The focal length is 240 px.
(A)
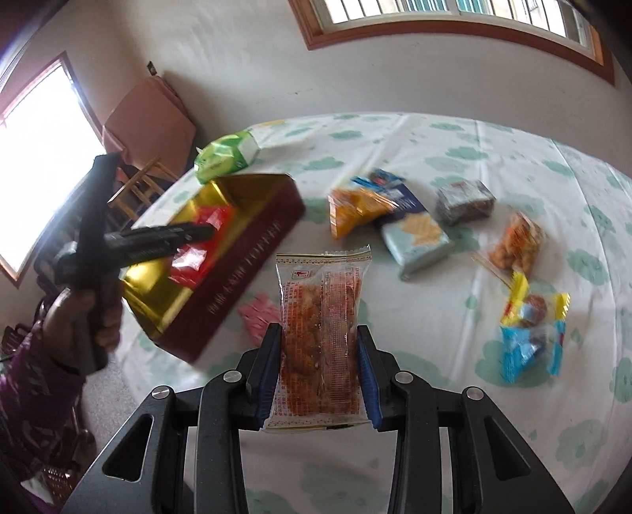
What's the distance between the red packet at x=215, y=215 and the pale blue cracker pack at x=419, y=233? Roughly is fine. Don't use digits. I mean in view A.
Nine inches
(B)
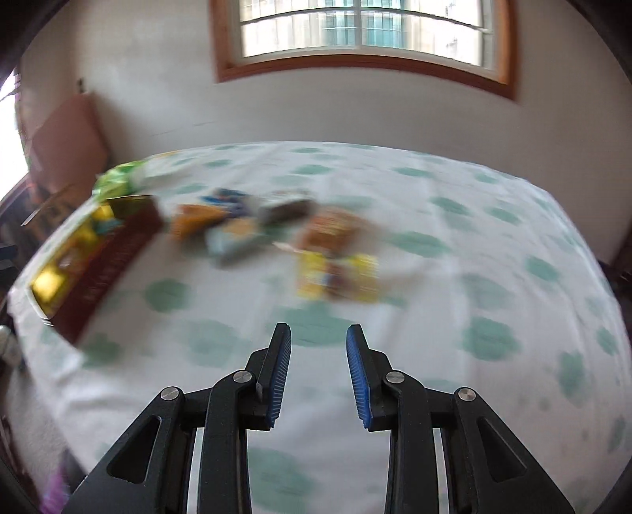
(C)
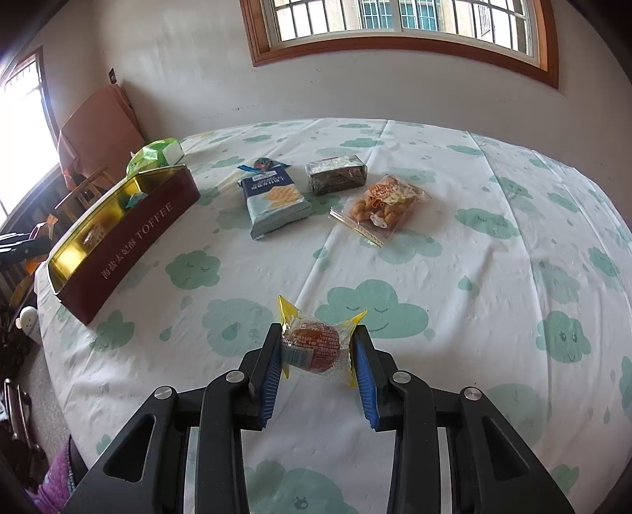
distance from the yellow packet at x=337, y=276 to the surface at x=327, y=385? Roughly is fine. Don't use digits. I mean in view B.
Three inches
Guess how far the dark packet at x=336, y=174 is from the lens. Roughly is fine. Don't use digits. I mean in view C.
Nine inches
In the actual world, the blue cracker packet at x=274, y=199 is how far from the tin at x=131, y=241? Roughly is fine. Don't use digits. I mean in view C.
Seven inches
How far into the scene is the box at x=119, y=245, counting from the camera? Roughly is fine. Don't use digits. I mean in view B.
Nine inches
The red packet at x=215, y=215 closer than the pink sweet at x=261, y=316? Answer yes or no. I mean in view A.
No
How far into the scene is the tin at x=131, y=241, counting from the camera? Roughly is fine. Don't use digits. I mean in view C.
Eight inches
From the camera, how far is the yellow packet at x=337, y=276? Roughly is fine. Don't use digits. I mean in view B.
Eight inches
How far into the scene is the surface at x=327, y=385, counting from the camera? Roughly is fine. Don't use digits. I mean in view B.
Six inches
